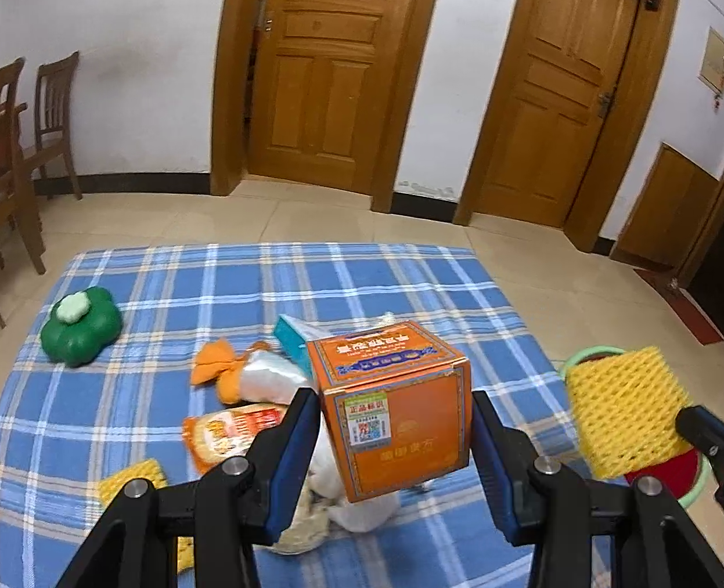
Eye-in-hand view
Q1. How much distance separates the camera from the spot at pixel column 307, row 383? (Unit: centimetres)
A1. I'd say 24 centimetres.

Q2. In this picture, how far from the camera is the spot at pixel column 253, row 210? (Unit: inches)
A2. Roughly 68 inches from the viewpoint.

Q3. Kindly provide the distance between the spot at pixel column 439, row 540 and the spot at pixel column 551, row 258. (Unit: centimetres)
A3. That's roughly 193 centimetres.

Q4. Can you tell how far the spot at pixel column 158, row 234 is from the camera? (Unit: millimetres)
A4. It's 1469 millimetres away.

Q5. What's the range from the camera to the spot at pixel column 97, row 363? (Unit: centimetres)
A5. The depth is 26 centimetres.

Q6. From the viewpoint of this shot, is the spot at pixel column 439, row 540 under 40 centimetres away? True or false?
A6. true

